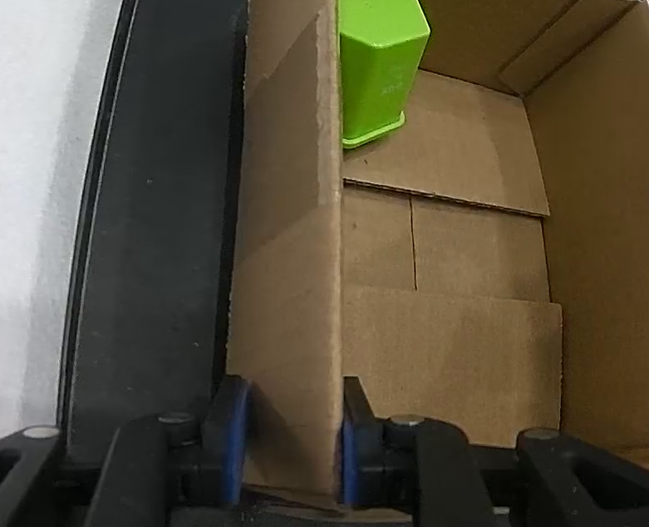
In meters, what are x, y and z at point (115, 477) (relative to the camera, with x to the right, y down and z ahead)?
(-0.029, 0.030, 0.079)

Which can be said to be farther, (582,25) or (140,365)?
(582,25)

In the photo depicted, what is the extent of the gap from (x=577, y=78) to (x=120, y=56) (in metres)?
0.203

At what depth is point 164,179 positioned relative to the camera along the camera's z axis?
0.748 feet

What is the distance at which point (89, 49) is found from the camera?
0.228 m

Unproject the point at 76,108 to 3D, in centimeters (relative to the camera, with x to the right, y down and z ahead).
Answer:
(-9.5, -6.0, 22.0)

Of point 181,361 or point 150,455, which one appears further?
point 181,361

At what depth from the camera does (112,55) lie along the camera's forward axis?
0.205 m

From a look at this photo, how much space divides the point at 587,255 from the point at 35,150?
0.228m

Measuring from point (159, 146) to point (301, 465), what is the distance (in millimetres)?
146

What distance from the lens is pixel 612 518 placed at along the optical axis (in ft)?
0.217

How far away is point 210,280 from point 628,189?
0.171 metres

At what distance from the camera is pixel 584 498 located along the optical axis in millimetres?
72

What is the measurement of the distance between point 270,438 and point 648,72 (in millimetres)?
207

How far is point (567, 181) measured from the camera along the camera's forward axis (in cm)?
26.9

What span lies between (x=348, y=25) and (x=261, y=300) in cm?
10.3

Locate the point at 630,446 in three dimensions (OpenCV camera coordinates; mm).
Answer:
(118, 71, 211)

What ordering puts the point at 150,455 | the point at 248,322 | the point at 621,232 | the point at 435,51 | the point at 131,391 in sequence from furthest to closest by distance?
the point at 435,51 → the point at 621,232 → the point at 131,391 → the point at 248,322 → the point at 150,455

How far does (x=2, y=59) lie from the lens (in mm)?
211

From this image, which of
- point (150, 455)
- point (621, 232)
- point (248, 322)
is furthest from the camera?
point (621, 232)

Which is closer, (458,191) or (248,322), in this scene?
(248,322)

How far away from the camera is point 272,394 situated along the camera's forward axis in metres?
0.149

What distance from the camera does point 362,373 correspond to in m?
0.226
